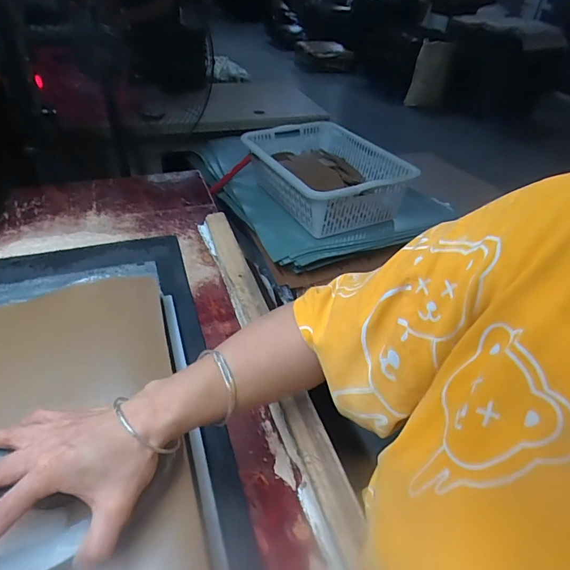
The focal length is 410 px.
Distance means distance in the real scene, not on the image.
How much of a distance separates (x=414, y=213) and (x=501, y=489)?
118.4 centimetres

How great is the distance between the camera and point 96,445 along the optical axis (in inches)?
11.16

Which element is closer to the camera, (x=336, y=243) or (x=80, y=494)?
(x=80, y=494)

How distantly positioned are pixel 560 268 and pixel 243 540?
12.02 inches

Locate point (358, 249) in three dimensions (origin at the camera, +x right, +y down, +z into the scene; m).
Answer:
(0.204, -0.099, 1.137)

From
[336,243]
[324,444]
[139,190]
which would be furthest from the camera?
[336,243]

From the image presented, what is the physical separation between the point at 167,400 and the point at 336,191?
0.810 metres

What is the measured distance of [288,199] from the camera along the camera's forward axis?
1.230m

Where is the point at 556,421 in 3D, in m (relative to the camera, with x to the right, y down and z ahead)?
(0.115, 0.058, 0.176)

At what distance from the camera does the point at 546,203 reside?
0.205 m

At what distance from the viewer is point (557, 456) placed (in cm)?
17.1

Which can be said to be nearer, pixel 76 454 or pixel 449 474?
pixel 449 474

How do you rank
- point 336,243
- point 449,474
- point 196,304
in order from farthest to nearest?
point 336,243 → point 196,304 → point 449,474

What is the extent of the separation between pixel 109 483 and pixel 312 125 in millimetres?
1413

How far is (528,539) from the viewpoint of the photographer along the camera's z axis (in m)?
0.170

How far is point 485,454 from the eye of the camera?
0.627 ft

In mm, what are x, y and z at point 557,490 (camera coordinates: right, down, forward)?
(111, 84, 169)

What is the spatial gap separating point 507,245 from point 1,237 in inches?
29.28

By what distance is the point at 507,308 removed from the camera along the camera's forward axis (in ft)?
0.680

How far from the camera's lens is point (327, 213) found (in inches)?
42.94

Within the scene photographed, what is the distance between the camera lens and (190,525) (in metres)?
0.317

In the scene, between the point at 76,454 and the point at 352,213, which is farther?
the point at 352,213

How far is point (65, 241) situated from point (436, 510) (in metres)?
0.669
